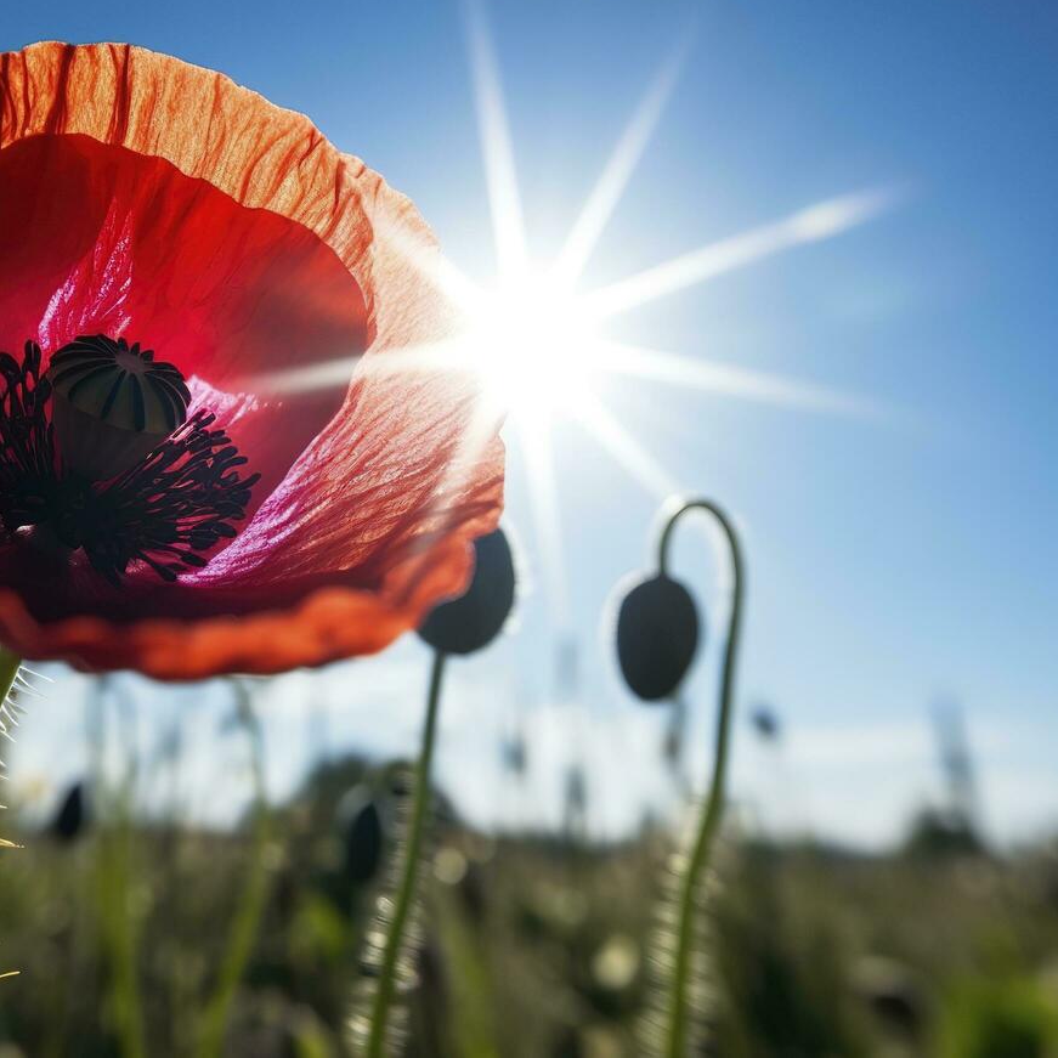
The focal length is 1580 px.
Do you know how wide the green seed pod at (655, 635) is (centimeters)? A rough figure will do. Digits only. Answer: 1
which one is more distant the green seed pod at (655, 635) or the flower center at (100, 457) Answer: green seed pod
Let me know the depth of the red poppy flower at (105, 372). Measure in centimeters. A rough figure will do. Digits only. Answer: 14
